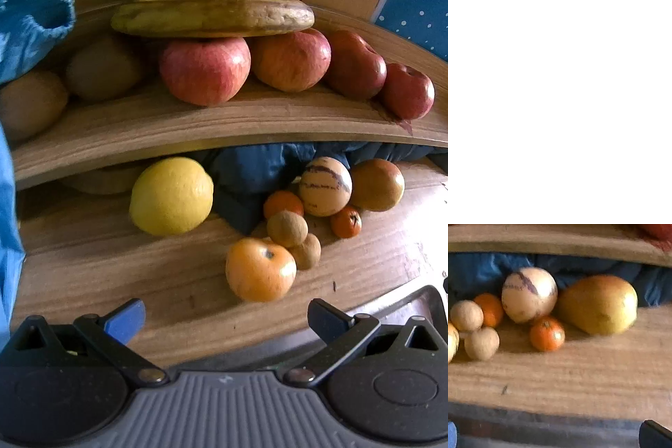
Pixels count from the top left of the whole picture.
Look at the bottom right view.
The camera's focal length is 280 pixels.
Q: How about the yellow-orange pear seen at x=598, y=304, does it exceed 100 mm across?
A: No
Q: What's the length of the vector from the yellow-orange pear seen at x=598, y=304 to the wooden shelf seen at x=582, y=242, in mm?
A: 60 mm
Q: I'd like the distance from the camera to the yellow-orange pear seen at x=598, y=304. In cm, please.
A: 21.7 cm
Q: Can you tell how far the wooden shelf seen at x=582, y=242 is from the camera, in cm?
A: 22.9 cm
